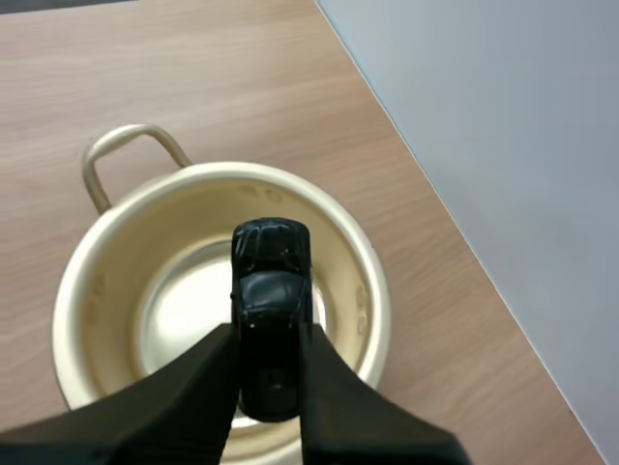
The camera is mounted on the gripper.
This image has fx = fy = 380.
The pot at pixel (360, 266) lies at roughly 214 mm from the camera.
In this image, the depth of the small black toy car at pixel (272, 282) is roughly 115 mm.
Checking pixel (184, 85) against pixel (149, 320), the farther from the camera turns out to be pixel (184, 85).
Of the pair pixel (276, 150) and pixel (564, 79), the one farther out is pixel (276, 150).
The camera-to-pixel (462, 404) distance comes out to 255 mm.
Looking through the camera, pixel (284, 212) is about 232 mm away.
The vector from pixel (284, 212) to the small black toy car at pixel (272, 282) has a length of 120 mm.
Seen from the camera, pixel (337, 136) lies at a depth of 336 mm.
